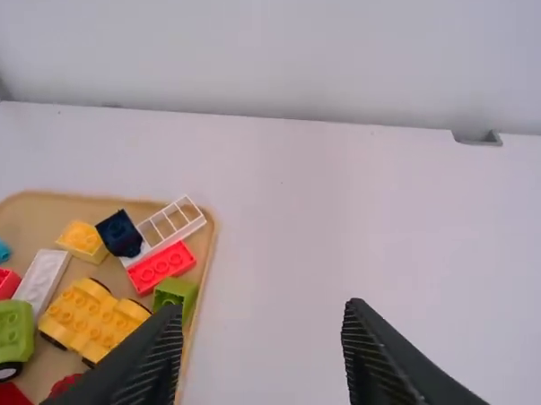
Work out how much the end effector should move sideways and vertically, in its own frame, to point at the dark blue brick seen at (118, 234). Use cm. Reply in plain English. To center the dark blue brick seen at (118, 234) on the tool axis, the gripper moves 13.8 cm to the left and 11.0 cm down.
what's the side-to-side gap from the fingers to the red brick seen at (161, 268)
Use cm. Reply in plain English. In the left-right direction, the red brick seen at (161, 268) is displaced from the claw by 10.1 cm to the left.
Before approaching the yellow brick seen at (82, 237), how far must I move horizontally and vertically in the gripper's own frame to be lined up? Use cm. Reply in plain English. The in-plane displacement from the gripper axis to the yellow brick seen at (82, 237) amounts to 18.9 cm to the left and 13.2 cm down.
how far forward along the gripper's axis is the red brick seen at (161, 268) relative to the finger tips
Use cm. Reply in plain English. Along the tool axis, the red brick seen at (161, 268) sits beyond the tool tip by 21.3 cm.
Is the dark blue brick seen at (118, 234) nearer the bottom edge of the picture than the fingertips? No.
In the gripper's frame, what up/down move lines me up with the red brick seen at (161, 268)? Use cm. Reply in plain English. In the gripper's own frame, the vertical correction needed to align with the red brick seen at (161, 268) is 15.1 cm down.
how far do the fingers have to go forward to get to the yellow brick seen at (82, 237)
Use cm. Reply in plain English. Along the tool axis, the yellow brick seen at (82, 237) sits beyond the tool tip by 24.0 cm.
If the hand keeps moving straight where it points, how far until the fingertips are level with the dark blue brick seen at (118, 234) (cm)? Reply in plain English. The gripper's remaining advance to be level with the dark blue brick seen at (118, 234) is 21.4 cm.
